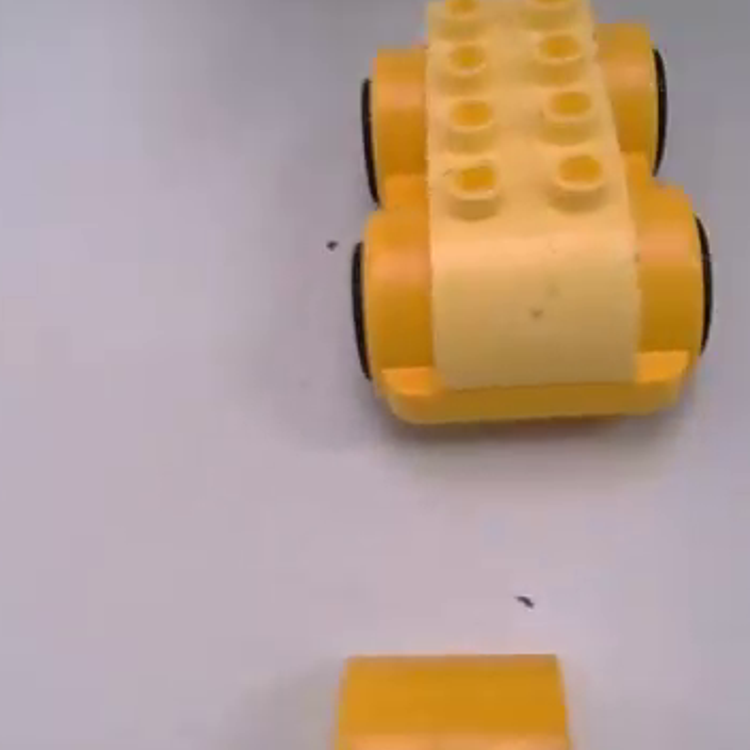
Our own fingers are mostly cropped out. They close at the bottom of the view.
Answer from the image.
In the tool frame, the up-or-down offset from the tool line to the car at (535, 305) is 0.03 metres up.
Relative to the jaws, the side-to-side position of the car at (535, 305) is 0.03 metres to the right.
